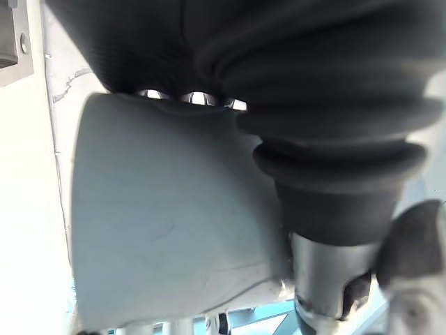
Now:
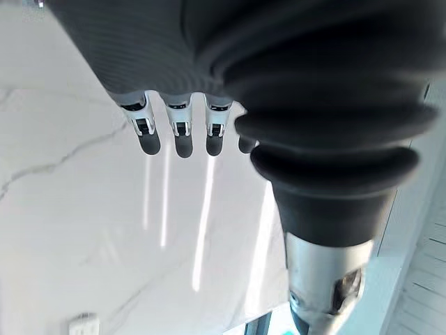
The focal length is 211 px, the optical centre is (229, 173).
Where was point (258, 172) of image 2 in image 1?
on the gripper
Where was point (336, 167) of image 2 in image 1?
on the gripper
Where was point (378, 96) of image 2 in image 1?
on the gripper
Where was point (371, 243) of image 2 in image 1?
on the gripper
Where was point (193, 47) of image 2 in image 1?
on the gripper
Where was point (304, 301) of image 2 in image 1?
on the gripper
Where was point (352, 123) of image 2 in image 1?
on the gripper
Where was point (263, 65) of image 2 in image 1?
on the gripper
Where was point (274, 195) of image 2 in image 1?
on the gripper
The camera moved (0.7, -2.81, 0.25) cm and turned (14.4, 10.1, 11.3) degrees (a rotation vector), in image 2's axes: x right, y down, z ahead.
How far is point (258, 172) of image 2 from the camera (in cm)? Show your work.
Same point in image 1: it moves with the camera, so can't triangulate
Depth by eye ≈ 6.8 cm
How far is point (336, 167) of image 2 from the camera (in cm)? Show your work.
Same point in image 1: it moves with the camera, so can't triangulate
Depth by eye ≈ 4.8 cm
